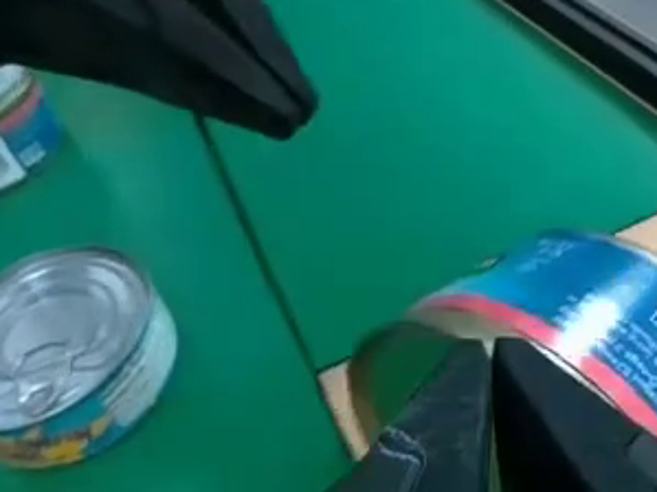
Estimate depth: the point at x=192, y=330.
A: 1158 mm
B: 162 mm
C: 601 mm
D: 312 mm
D
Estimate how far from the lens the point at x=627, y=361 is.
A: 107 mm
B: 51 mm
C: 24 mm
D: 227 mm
A
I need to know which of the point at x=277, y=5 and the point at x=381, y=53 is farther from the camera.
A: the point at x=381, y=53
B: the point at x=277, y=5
B
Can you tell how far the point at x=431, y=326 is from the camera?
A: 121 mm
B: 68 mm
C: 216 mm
A
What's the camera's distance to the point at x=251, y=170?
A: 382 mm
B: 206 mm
A
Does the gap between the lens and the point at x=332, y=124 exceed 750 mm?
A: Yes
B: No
B
